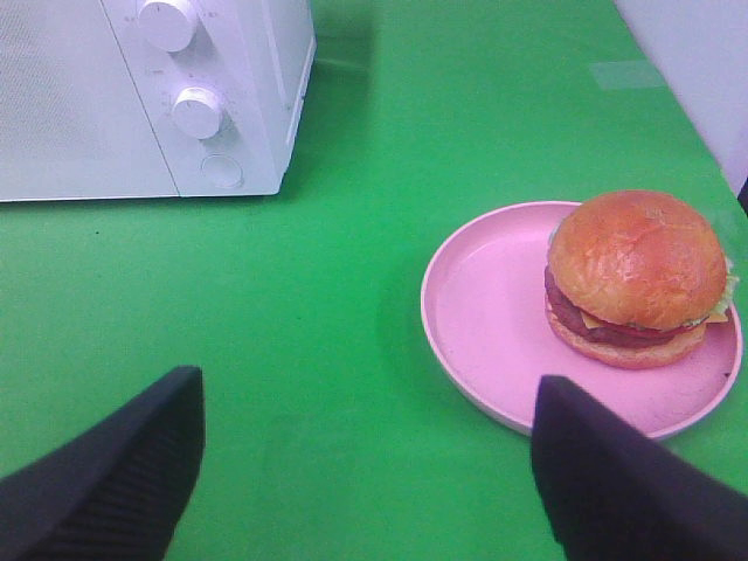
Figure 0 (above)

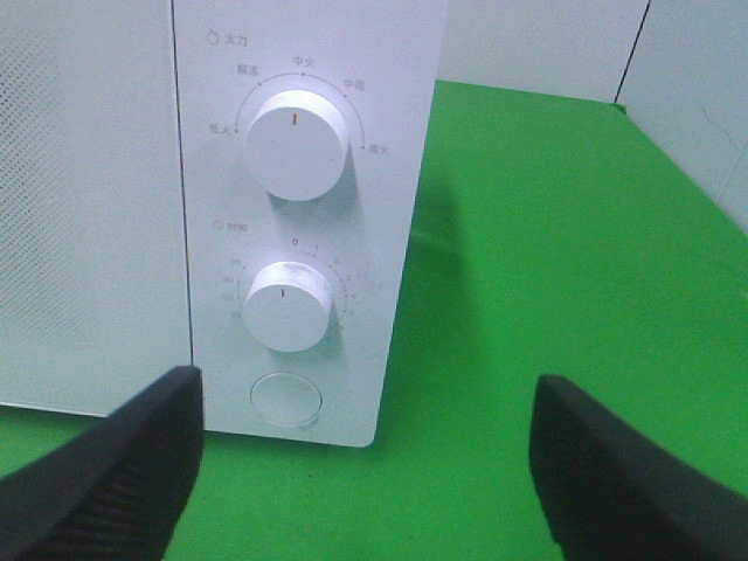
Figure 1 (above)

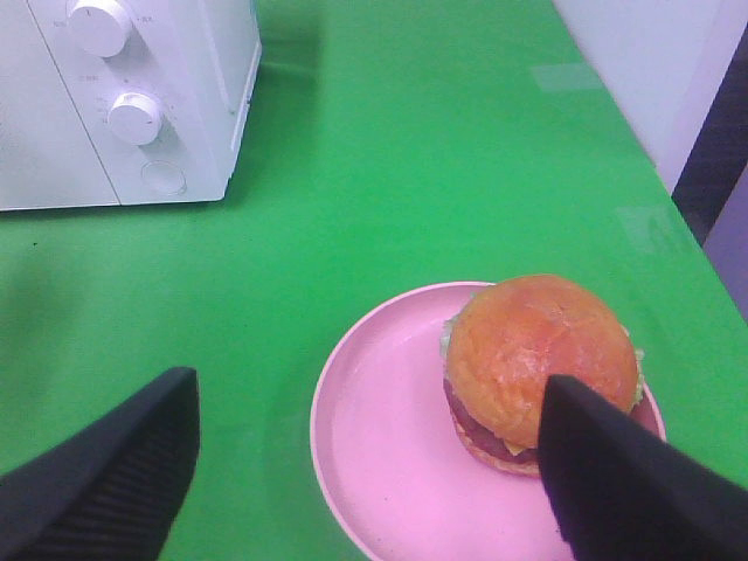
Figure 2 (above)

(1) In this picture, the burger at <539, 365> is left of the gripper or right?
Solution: For the burger at <539, 365>, it's right.
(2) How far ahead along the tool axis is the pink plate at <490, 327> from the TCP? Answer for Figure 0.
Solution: 27.0 cm in the pointing direction.
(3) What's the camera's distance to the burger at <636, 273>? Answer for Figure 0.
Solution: 32.8 cm, roughly.
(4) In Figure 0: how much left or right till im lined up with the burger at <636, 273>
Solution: Approximately 15.0 cm to the right.
